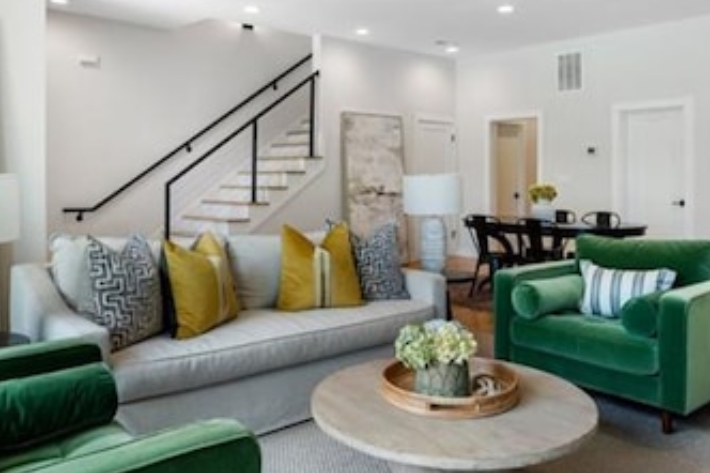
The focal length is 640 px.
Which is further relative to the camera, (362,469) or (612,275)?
(612,275)

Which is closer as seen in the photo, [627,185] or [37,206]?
[37,206]

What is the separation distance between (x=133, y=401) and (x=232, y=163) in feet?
17.4

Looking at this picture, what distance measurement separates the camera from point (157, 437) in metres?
1.30

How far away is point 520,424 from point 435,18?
17.6ft

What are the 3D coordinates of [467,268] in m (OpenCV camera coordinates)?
(1.44, 0.39, 8.24)

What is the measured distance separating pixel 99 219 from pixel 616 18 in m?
5.84

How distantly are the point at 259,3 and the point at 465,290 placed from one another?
11.7 ft

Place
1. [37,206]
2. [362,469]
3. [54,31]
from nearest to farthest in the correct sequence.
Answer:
1. [362,469]
2. [37,206]
3. [54,31]

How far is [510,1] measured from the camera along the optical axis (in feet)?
19.6

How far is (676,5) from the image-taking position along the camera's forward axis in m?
6.02

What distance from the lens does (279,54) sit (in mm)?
8039

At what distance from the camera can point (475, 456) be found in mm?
1981

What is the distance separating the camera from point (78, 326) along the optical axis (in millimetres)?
2622

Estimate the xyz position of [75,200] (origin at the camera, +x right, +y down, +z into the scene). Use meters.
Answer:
(-2.82, -0.39, 6.62)

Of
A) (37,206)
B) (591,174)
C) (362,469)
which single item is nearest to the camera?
(362,469)

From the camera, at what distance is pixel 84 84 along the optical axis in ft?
21.6

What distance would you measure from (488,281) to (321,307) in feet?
11.4

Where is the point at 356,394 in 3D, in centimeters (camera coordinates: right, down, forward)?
(1, 59, 248)

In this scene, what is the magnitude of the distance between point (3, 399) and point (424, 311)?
2.29 metres

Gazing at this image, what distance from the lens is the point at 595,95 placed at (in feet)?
24.4

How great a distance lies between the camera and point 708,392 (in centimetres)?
307

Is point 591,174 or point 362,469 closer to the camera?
point 362,469
